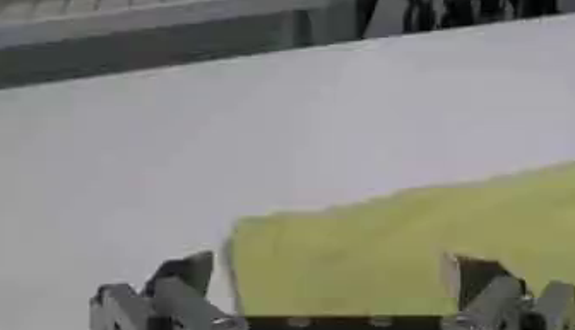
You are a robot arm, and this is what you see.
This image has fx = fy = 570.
What's the distance from my viewpoint to the spot at pixel x=324, y=146?
roughly 424 millimetres
Where along the depth axis is the spot at pixel x=74, y=11, counting from the camera?
roughly 955 millimetres
What is the distance between the camera and the spot at pixel x=563, y=265?
roughly 308 millimetres
how far is the spot at pixel x=324, y=146 from the spot at pixel x=98, y=103 in real life
roughly 210 millimetres
In this picture, how far from the camera is the spot at pixel x=572, y=224?
roughly 332 millimetres
Estimate depth: the spot at pixel x=98, y=103.
roughly 494 millimetres
